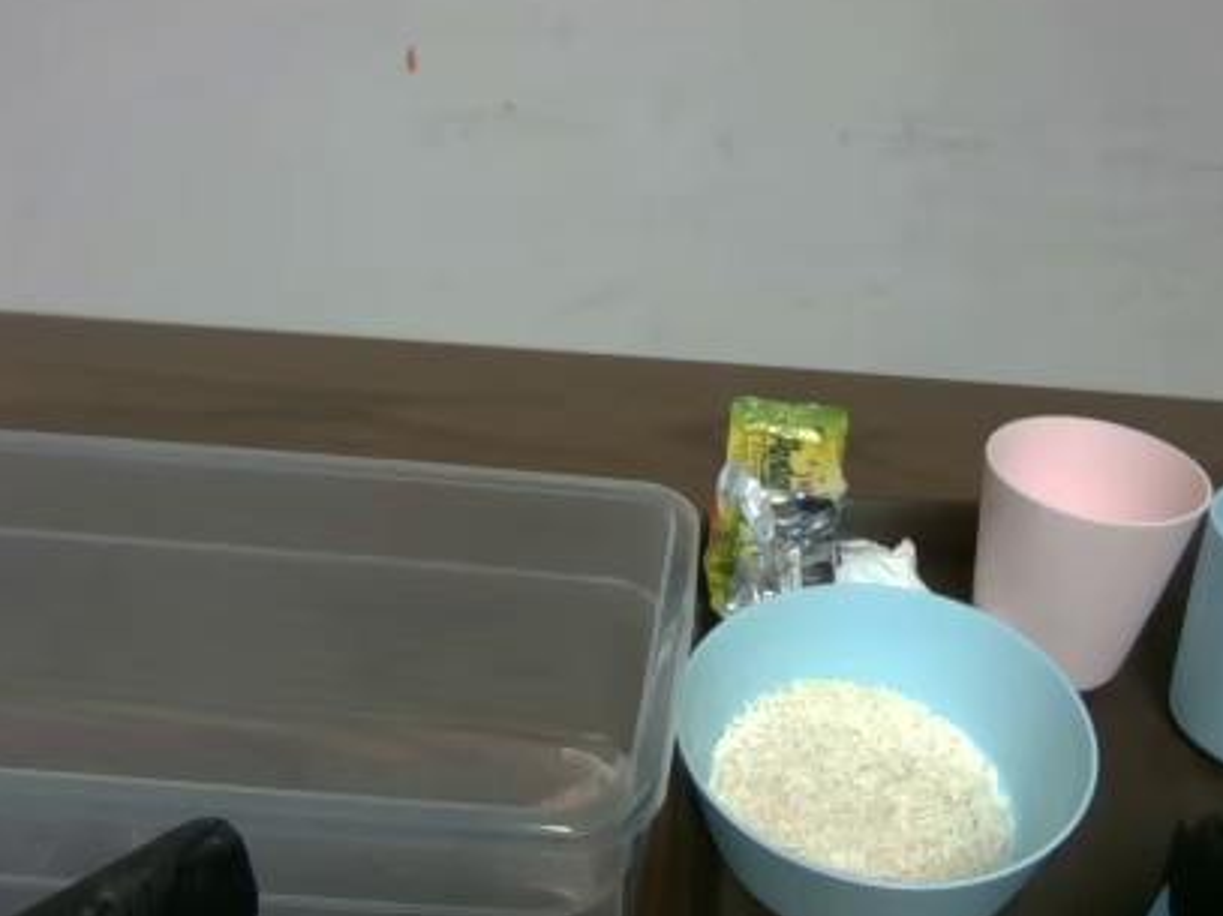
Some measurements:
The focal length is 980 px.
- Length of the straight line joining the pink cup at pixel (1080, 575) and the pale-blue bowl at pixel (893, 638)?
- 66 mm
